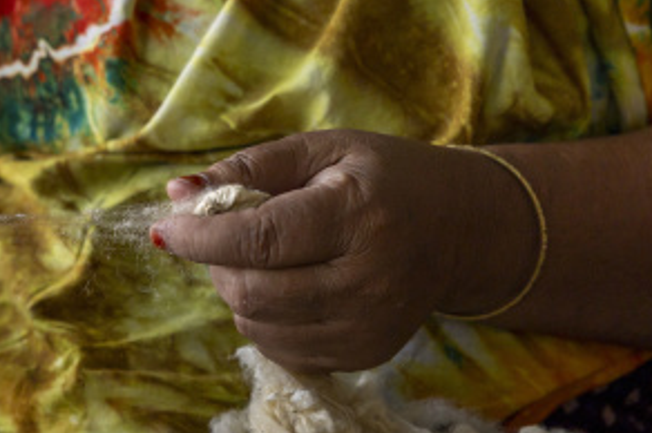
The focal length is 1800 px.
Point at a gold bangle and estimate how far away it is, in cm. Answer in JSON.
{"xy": [539, 224], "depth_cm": 70.3}
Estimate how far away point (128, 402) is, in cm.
76.8
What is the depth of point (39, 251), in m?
0.799
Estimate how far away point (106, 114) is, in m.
0.782
